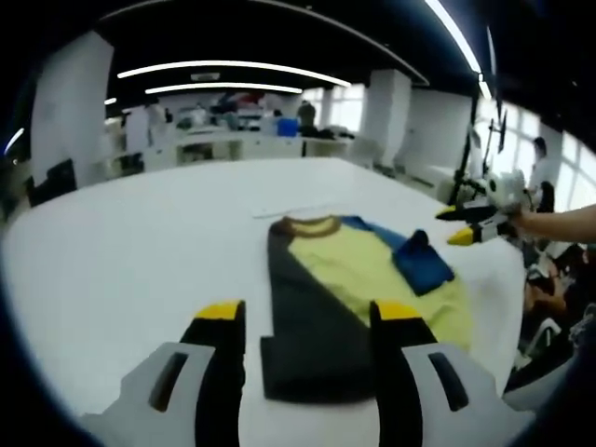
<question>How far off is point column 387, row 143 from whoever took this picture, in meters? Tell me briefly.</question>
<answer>In camera coordinates, point column 387, row 143 has a depth of 3.730m.</answer>
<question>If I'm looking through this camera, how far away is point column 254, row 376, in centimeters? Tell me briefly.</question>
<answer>The depth of point column 254, row 376 is 14.7cm.</answer>
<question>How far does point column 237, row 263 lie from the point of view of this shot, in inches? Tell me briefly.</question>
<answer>In camera coordinates, point column 237, row 263 has a depth of 11.7in.</answer>
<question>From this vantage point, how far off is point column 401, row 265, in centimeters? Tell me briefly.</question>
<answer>From where the picture was taken, point column 401, row 265 is about 30.5cm away.</answer>
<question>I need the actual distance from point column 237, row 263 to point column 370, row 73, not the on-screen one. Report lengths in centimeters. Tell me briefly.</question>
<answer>Measured point to point, point column 237, row 263 and point column 370, row 73 are 528.9cm apart.</answer>
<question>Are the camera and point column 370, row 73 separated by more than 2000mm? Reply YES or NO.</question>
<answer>YES</answer>
